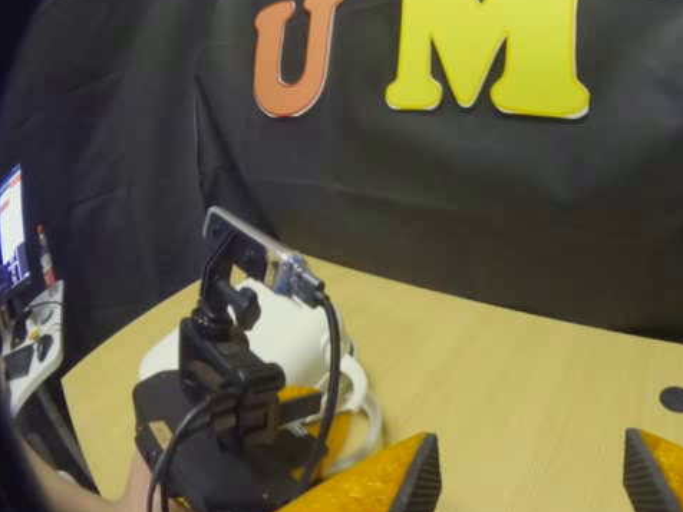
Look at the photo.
Range to pixel (122,182)? Measure in millimetres.
=> 1140 millimeters.
300 millimeters — is pixel (471,78) closer than that to the camera? True or false?
=> False.
With pixel (630,415) as zero, what's the depth of pixel (626,294)? Measure in millimetres.
=> 150 millimeters.
depth of pixel (632,402)
Measure in millimetres.
=> 505 millimeters.
Not the pixel distance, the real one: how far is pixel (632,402) from pixel (574,46)? Measure in millimetres.
=> 581 millimeters.
Pixel (647,30) is how far from the camera? Measure in millimetres.
=> 477 millimeters.
Let me know the depth of pixel (574,46). Measure in millimetres.
=> 558 millimeters.
